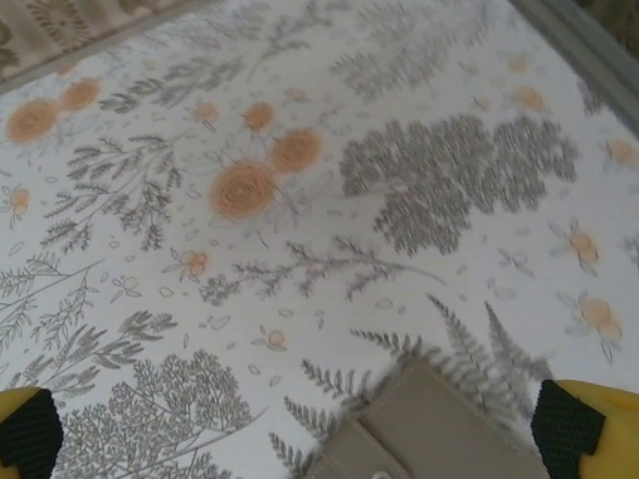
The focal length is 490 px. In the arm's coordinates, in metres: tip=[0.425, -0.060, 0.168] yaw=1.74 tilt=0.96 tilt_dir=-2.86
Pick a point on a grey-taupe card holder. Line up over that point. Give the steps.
Grey-taupe card holder: at (422, 458)
Where the gripper would land: (350, 457)
Error right in the image ≈ 0.031 m
Error up in the image ≈ -0.001 m
Image right, in the arm's axes = (cos(yaw), sin(yaw)) = (cos(1.74), sin(1.74)) = (-0.168, 0.986)
Image up, in the arm's axes = (-sin(yaw), cos(yaw)) = (-0.986, -0.168)
Move = error right × image right + error up × image up = 0.031 × (-0.168, 0.986) + (-0.001) × (-0.986, -0.168) = (-0.004, 0.031) m
New position = tip + move = (0.425, -0.060) + (-0.004, 0.031) = (0.421, -0.029) m
Distance to move = √((-0.004)² + 0.031²) = 0.031 m
Lined up before moving (within 0.02 m)? 0.031 ≥ 0.02, so no
